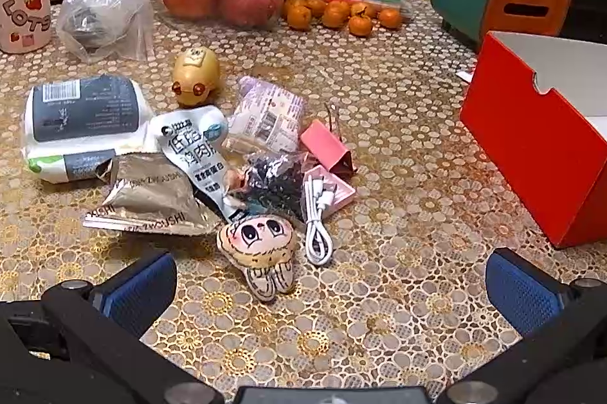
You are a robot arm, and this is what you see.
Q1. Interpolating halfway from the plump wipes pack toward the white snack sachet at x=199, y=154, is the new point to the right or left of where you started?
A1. Right.

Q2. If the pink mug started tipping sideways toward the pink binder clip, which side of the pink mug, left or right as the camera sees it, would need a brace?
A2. Right.

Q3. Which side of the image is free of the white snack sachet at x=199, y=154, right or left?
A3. Right.

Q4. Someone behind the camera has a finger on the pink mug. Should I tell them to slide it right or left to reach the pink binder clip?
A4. Right.

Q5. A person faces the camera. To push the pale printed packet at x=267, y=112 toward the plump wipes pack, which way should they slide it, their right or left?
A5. Right.

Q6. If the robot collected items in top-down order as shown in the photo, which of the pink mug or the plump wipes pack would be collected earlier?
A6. The pink mug.

